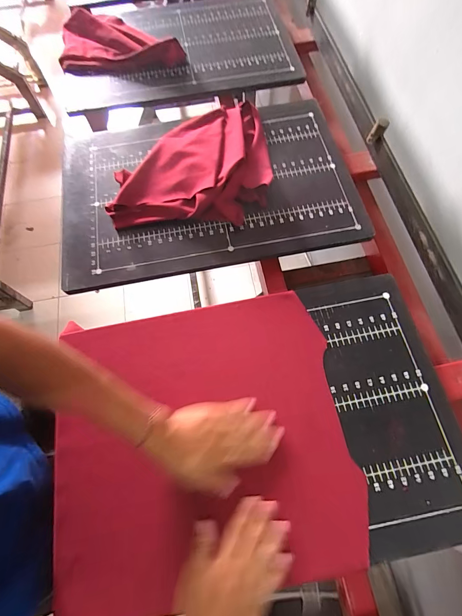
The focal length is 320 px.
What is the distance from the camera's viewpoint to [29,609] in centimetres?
44.6

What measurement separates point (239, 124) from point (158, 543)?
31.66 inches

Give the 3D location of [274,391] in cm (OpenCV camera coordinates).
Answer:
(6.7, 12.9, 50.7)

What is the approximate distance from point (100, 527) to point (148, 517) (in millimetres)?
67

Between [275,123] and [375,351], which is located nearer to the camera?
[375,351]

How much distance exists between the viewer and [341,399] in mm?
507

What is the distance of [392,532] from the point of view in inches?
17.54

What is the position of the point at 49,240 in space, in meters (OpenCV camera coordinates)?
(-1.021, -0.383, 1.790)

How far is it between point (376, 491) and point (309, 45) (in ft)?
3.70

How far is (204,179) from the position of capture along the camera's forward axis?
24.48 inches

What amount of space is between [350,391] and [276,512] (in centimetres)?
20.4

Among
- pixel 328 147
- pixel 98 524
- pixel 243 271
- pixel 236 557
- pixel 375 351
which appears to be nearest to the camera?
pixel 236 557

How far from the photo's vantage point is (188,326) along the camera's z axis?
552mm

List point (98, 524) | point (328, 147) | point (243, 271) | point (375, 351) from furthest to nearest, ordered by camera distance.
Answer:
point (243, 271) > point (328, 147) > point (375, 351) > point (98, 524)

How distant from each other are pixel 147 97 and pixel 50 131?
5.977 ft

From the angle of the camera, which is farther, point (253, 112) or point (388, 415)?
point (253, 112)

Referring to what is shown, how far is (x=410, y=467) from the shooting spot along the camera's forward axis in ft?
1.55

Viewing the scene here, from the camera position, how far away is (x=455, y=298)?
58.2 centimetres

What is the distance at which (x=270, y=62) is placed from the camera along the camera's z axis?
0.83 metres

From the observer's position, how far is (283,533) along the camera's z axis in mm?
438

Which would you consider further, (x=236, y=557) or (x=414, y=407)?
(x=414, y=407)

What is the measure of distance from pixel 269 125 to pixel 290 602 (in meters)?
1.12

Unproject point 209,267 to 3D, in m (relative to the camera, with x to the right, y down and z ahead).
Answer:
(-0.040, -0.078, 0.608)
